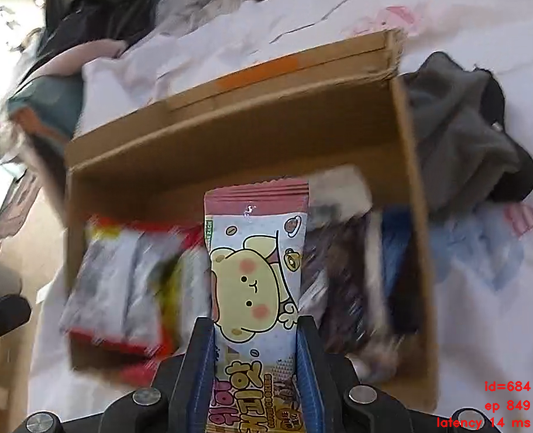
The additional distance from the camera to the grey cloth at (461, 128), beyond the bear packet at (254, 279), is 14.0 centimeters.
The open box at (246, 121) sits 23.2 centimeters from the camera.
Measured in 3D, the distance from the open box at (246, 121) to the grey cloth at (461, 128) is 16.8 centimeters.
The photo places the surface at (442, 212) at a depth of 28.5 centimeters.
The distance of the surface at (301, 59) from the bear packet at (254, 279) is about 31.3 centimeters.
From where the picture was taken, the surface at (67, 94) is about 55.2 centimeters away.
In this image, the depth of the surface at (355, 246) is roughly 23.6 centimeters.
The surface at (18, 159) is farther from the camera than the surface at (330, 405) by 80.0 centimeters.
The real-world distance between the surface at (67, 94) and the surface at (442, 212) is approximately 61.1 centimeters.
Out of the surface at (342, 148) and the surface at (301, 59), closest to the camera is the surface at (342, 148).
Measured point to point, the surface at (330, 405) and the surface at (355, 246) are 17.1 centimeters apart.
